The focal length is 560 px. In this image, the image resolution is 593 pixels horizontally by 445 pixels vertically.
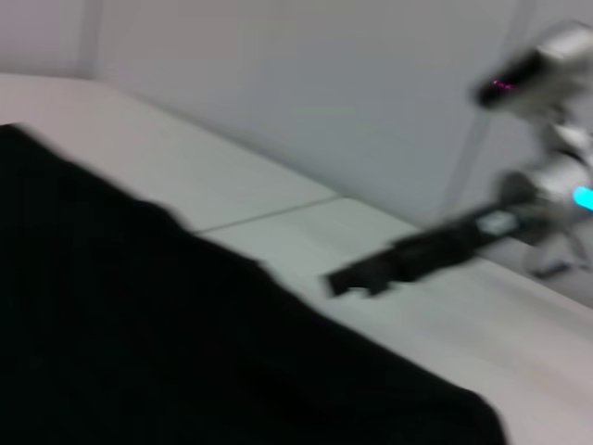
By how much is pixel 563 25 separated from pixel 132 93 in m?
0.760

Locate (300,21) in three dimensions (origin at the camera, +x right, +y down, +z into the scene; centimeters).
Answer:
(1.7, -34.5, 96.0)

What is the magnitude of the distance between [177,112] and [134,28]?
19.0 cm

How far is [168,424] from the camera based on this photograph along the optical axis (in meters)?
0.330

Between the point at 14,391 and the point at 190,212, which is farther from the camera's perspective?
the point at 190,212

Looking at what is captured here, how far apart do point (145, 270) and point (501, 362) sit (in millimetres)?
351

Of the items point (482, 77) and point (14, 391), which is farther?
point (482, 77)

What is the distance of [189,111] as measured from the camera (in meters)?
1.108

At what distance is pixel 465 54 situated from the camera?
0.848 meters

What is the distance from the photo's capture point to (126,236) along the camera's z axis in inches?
20.80

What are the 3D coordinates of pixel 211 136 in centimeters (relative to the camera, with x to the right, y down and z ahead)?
(-13.8, -15.7, 99.3)

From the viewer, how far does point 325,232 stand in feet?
2.422

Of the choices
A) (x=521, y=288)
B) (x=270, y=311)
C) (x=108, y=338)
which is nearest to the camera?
(x=108, y=338)

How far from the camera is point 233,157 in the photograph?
3.001 feet

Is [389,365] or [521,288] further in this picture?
[521,288]

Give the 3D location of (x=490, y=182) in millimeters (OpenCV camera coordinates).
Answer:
(306, -67, 867)

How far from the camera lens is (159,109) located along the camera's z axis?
1.057 metres

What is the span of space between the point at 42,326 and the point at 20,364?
0.042m

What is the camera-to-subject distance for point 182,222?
0.605 m

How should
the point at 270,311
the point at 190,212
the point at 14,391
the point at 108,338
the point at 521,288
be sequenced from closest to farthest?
1. the point at 14,391
2. the point at 108,338
3. the point at 270,311
4. the point at 190,212
5. the point at 521,288

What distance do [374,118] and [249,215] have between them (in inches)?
13.67

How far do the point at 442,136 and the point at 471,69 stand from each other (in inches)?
4.16

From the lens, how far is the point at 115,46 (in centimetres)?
116.2
